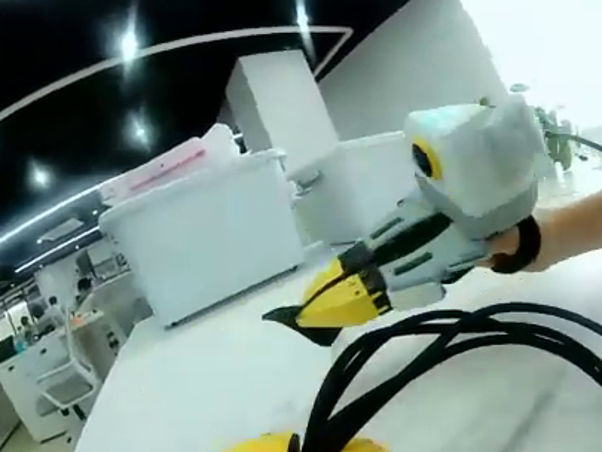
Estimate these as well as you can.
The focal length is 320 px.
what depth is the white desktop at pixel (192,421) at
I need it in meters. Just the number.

0.22

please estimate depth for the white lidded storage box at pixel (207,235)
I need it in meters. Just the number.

0.62

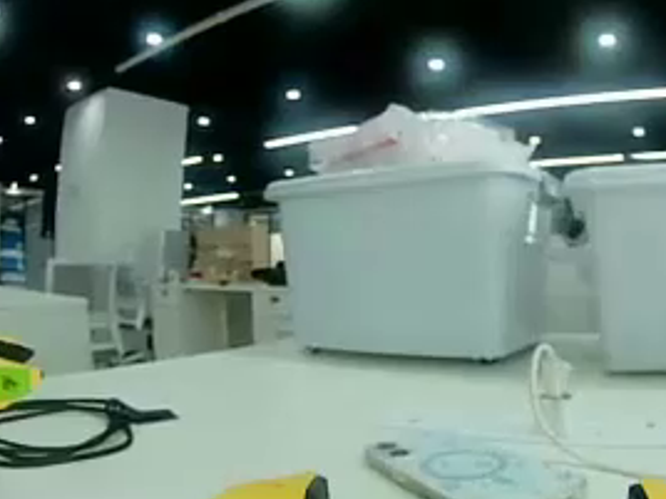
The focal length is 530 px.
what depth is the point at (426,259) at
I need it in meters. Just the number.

0.71

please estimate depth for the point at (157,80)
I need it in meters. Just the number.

5.16

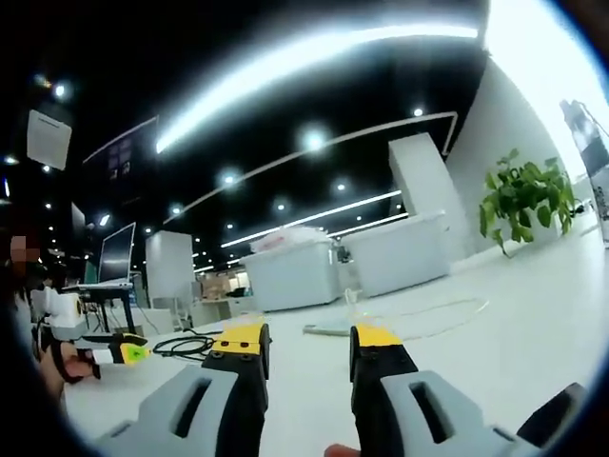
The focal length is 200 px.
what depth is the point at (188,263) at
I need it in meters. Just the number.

4.52

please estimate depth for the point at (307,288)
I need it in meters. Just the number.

0.80

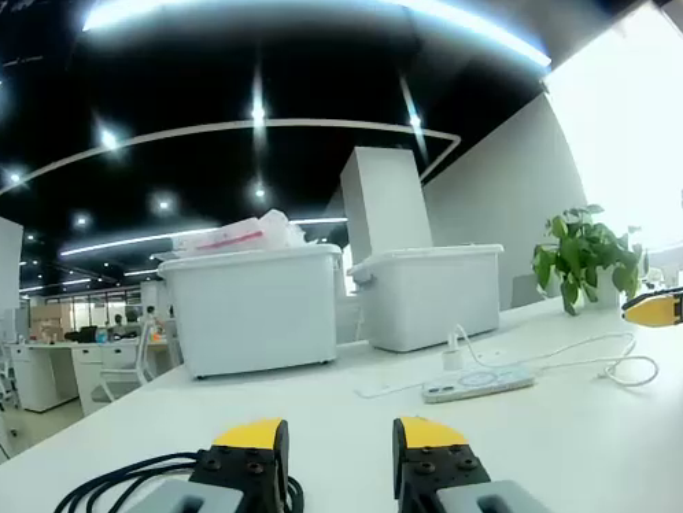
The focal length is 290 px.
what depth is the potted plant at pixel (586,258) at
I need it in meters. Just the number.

0.60

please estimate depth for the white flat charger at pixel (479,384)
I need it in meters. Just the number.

0.30

